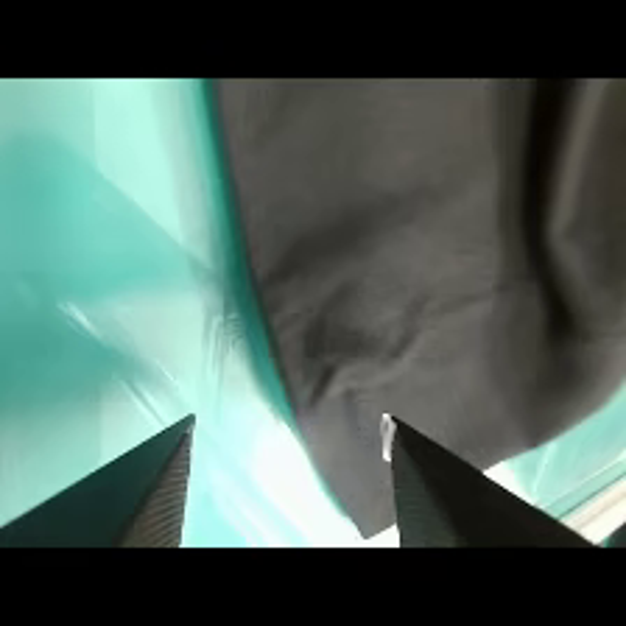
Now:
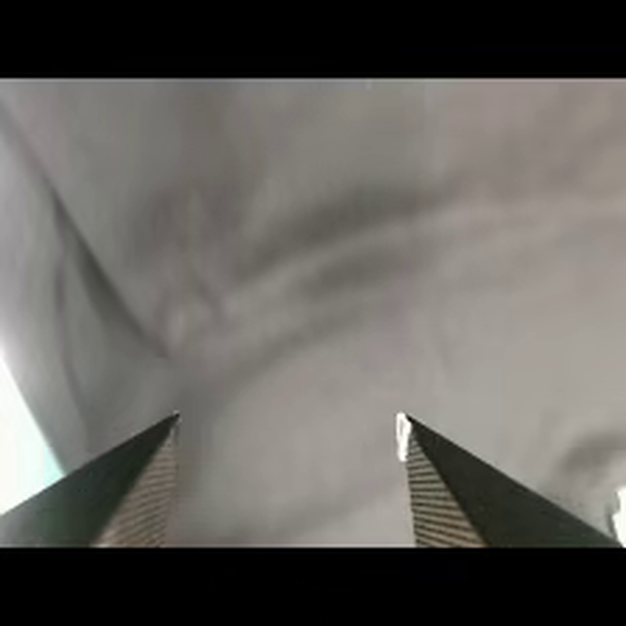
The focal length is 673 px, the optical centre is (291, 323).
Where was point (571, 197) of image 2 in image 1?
out of view
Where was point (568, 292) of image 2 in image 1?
out of view
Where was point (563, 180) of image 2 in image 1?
out of view
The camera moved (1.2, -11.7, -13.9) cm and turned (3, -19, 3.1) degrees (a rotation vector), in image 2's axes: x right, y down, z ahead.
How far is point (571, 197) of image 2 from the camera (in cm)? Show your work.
Same point in image 1: out of view, so can't triangulate
Estimated depth ~ 26.3 cm
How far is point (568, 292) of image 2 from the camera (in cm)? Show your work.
Same point in image 1: out of view, so can't triangulate
Estimated depth ~ 28.3 cm
